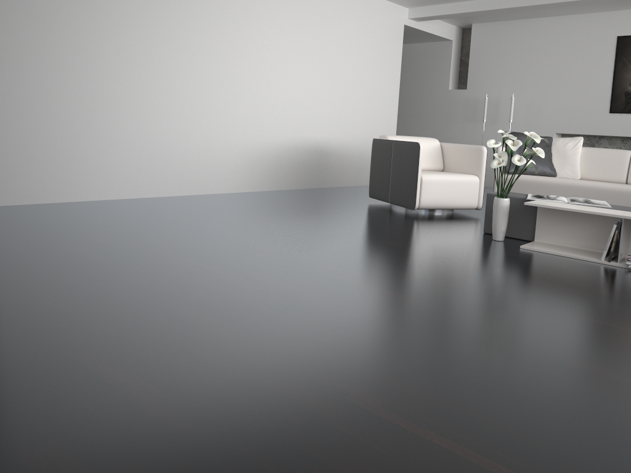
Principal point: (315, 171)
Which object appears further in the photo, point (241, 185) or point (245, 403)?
point (241, 185)

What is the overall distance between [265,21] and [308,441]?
5.06m

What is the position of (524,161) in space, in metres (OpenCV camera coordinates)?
(1.39, -0.07, 3.60)

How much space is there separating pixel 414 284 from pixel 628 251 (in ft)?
5.83

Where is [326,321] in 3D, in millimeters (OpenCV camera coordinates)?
(41, 567, 2054)

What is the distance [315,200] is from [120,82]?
215 centimetres

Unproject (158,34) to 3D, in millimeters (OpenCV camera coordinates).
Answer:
(-1413, -1233, 4870)

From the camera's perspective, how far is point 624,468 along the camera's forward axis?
123 cm

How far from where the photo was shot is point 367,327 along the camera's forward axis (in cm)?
202

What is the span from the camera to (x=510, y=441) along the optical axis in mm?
1308

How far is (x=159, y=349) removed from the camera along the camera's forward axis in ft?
5.61

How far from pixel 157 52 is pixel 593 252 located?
386cm

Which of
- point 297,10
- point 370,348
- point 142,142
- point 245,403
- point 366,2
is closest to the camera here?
point 245,403

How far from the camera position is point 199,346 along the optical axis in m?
1.75

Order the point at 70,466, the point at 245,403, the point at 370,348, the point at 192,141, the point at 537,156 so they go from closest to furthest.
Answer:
the point at 70,466 → the point at 245,403 → the point at 370,348 → the point at 192,141 → the point at 537,156

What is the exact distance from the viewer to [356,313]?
85.2 inches

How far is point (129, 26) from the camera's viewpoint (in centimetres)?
466

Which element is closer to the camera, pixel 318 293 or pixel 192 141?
pixel 318 293

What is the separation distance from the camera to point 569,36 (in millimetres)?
7480

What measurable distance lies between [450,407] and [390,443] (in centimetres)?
27

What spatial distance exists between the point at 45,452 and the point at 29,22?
147 inches

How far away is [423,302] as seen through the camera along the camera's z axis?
7.76ft

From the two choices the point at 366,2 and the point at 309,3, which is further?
the point at 366,2
